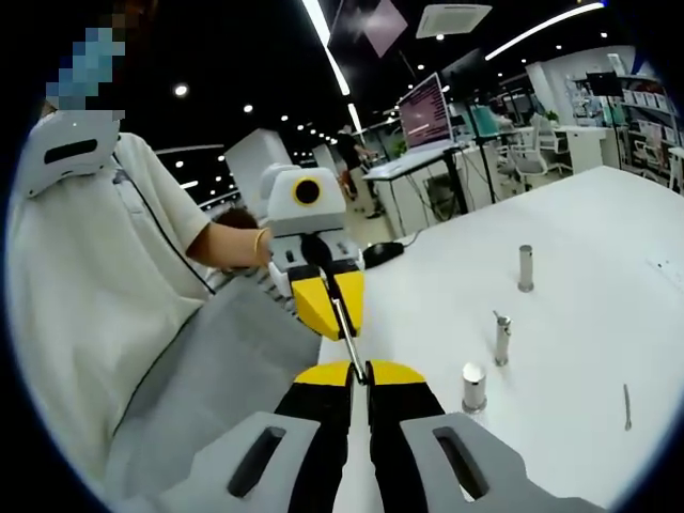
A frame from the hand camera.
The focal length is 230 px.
Range to the thin cotter pin at column 346, row 331 (centimeters)?
approx. 11.9 centimetres
how far away is the surface at column 174, row 354 from the camera in this shot
Measure in centimeters.
approx. 18.6 centimetres
Camera distance of the surface at column 295, row 188 (centimeters)?
approx. 19.2 centimetres
Pick the farther one: the surface at column 414, row 213 or the surface at column 354, row 212.
the surface at column 354, row 212
camera to the surface at column 382, row 177 distance pls
Measure in centimeters.
approx. 62.3 centimetres
